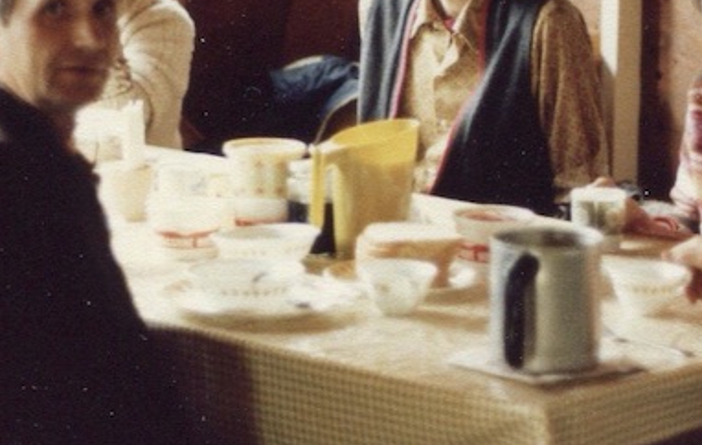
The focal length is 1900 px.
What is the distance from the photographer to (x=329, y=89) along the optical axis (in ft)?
18.5

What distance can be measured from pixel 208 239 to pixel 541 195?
0.91m

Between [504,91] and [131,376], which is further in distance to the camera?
[504,91]

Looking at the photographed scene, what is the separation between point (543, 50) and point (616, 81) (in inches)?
72.0

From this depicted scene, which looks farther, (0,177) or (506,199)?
(506,199)

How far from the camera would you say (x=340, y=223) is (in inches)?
114

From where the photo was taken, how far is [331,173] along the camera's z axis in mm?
2903

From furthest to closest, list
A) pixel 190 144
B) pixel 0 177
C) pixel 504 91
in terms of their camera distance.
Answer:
pixel 190 144 > pixel 504 91 > pixel 0 177

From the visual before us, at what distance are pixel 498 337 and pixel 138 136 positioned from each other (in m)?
1.18

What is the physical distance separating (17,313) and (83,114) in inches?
63.2

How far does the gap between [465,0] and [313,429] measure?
1.49 metres

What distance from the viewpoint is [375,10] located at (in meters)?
3.87

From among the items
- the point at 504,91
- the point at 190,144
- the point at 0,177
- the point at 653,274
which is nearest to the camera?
the point at 0,177

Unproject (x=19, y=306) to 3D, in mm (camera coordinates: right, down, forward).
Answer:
(-370, 93, 2134)

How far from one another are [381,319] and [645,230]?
0.63 m

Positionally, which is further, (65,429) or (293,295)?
(293,295)

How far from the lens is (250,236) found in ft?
9.28

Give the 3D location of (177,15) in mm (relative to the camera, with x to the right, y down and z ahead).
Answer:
(-373, -444, 4082)

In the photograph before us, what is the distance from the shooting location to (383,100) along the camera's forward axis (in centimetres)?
383

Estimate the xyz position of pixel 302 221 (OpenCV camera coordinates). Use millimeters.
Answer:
(-79, -2, 3087)

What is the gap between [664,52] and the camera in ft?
17.9

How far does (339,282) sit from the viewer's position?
272 centimetres

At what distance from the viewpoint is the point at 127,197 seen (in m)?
3.17
